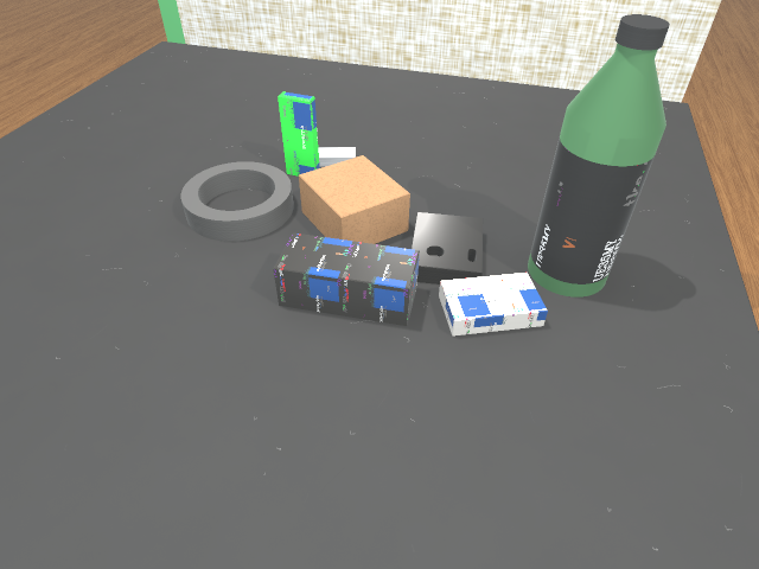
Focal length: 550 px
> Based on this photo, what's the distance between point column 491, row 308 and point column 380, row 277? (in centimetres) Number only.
9.2
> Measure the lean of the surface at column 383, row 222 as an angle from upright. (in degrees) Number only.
0
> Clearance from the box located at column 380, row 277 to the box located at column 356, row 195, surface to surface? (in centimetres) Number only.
2.7
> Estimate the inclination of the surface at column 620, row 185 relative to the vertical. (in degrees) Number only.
0
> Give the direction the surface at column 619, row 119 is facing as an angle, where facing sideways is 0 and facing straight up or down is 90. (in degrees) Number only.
27
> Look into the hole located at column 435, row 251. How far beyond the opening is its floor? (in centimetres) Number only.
1.1
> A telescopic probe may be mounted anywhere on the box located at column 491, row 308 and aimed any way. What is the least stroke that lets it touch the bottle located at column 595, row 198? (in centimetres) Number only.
1.5
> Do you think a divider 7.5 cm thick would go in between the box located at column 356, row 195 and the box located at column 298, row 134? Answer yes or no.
No
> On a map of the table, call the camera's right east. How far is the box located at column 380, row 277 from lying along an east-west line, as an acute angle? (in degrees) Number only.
12
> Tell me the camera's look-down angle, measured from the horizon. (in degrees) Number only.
42
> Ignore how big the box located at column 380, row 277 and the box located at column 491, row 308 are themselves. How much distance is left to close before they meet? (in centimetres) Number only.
2.0
